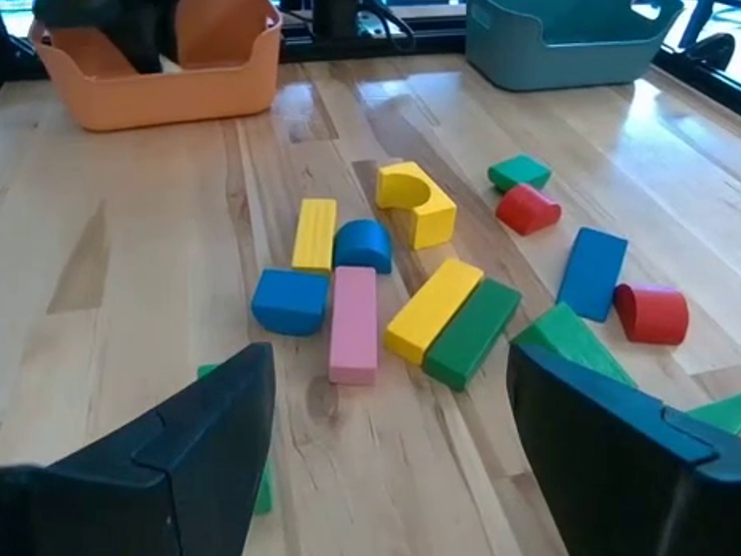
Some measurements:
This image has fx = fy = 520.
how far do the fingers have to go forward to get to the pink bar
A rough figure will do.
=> Approx. 17 cm.
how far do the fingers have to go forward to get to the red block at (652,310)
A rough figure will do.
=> Approx. 17 cm.
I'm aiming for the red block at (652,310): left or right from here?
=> Going by the photo, right.
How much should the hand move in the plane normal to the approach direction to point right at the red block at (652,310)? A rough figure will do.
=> Shift 16 cm right and 7 cm down.
